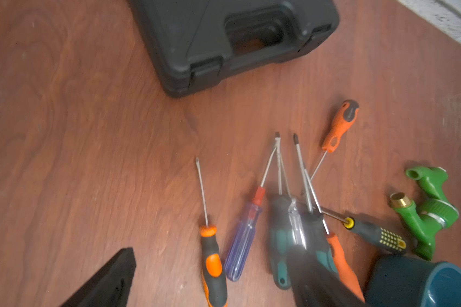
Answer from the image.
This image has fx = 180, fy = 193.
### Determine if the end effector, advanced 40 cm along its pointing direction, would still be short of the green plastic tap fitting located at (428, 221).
no

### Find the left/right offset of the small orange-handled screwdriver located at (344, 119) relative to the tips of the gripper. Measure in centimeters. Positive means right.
19.5

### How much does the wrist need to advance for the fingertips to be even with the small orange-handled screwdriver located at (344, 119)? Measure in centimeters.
19.6

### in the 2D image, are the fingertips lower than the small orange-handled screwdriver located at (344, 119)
yes

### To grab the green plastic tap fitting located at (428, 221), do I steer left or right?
right

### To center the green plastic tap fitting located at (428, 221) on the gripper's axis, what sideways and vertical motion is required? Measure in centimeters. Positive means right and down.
[33.9, 14.0]

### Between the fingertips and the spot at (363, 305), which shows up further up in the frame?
the fingertips

